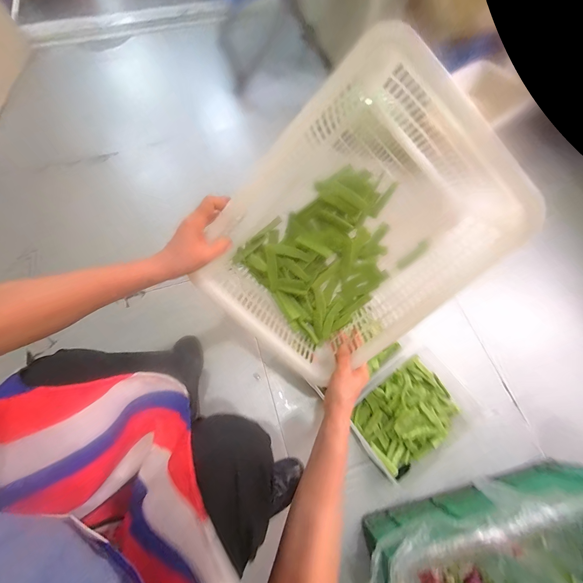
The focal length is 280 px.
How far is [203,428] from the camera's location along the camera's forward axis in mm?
307

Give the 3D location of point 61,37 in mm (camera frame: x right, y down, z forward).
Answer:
(-976, -1077, 1192)

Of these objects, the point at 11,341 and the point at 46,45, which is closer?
the point at 11,341

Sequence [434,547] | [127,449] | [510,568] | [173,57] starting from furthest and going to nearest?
[173,57], [510,568], [434,547], [127,449]

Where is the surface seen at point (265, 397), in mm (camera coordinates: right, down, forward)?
(-68, 276, 732)

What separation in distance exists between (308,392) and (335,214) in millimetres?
462

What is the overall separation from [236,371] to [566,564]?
0.706 meters

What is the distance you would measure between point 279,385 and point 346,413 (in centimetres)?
36.0

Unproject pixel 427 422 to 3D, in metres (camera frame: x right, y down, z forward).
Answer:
(0.326, 0.313, 0.670)

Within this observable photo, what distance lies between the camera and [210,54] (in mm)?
1510

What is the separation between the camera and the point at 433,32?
40.62 inches

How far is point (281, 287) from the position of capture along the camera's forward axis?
0.490m

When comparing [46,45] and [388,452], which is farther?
[46,45]

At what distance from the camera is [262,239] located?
1.567 ft

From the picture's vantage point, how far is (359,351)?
17.69 inches

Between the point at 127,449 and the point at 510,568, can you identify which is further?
the point at 510,568

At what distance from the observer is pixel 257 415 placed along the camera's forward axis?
717mm

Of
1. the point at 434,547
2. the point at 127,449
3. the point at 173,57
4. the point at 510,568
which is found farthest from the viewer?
the point at 173,57

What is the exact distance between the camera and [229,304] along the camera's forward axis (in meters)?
0.442

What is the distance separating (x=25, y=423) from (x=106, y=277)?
0.161m

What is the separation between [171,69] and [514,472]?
210.1 centimetres

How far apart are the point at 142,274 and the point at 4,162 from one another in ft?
3.874

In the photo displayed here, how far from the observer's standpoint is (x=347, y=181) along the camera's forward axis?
431mm
